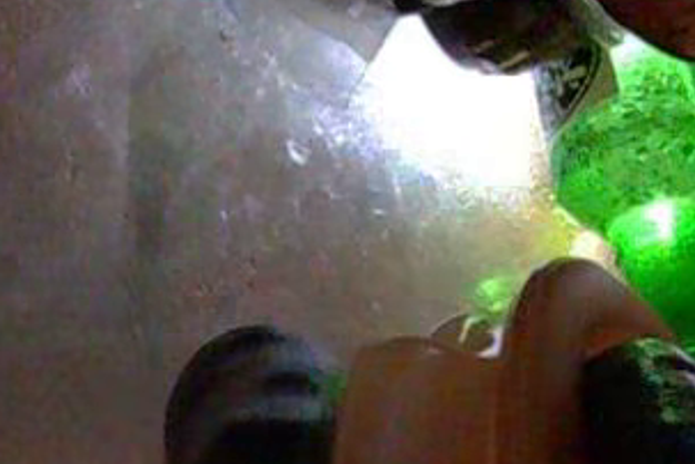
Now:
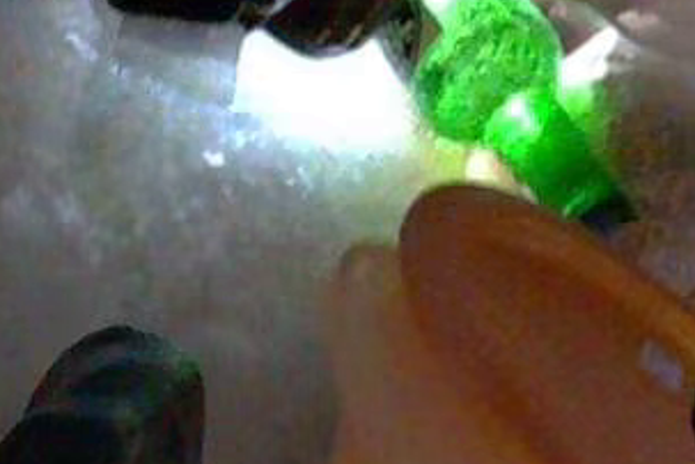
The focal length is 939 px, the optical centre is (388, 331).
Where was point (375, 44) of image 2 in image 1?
[532, 77]
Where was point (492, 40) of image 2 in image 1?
[668, 128]
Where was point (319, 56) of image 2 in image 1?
[468, 65]
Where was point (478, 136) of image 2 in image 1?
[602, 226]
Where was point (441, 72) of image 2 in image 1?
[594, 139]
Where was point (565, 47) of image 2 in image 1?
out of view
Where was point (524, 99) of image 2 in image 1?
[671, 207]
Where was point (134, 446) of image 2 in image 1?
on the gripper
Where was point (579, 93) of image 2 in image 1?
out of view
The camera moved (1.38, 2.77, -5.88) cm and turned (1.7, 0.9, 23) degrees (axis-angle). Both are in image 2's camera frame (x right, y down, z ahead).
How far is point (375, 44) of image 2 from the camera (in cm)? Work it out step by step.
Match in image 1: (532, 77)
Lens distortion: small
Without the rotation = (532, 77) rotated by (-1.7, -0.9, -23) degrees = (412, 74)
Parallax in x = 412 - 375 = 37 px
Pixels from centre = 412 - 388 = 24 px
Depth = (focal length · move right - pixels from centre · move ahead) / parallax = (939 · 1.38 - 24 · (-5.88)) / 37 = (1295.82 - (-141.12)) / 37 = 1436.94 / 37 = 38.8 cm
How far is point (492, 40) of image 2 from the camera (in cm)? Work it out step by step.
Match in image 1: (668, 128)
Lens distortion: small
Without the rotation = (668, 128) rotated by (-1.7, -0.9, -23) degrees = (556, 68)
Parallax in x = 556 - 492 = 64 px
Pixels from centre = 556 - 388 = 168 px
Depth = (focal length · move right - pixels from centre · move ahead) / parallax = (939 · 1.38 - 168 · (-5.88)) / 64 = (1295.82 - (-987.84)) / 64 = 2283.66 / 64 = 35.7 cm
